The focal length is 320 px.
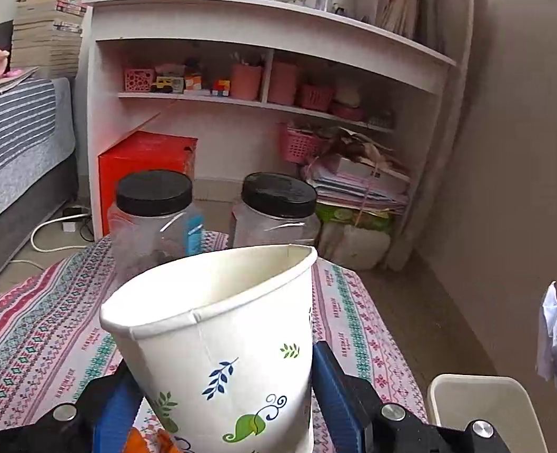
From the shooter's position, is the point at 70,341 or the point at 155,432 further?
the point at 70,341

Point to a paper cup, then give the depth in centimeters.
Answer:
(226, 368), 7.6 centimeters

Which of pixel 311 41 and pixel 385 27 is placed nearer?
pixel 311 41

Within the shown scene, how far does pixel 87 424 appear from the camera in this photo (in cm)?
5.9

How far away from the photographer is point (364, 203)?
3.177 feet

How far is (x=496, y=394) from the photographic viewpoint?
395 mm

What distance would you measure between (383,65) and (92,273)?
0.85 m

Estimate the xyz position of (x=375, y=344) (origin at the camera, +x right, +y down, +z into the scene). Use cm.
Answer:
(13.8, 15.7, 41.2)

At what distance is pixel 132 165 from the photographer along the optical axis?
0.87 metres

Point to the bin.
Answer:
[515, 417]

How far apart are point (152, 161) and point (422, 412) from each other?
88.1 cm

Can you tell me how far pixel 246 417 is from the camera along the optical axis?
0.08 m

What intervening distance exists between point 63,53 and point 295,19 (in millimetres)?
769

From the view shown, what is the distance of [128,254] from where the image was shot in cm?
36.3

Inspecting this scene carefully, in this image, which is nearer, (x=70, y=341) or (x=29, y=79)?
(x=70, y=341)

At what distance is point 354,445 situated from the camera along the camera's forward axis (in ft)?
0.21

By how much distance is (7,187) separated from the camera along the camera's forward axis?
636 mm

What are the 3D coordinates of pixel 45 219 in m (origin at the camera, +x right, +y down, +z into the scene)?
(-0.792, -0.047, 0.907)

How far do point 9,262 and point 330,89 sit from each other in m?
1.19
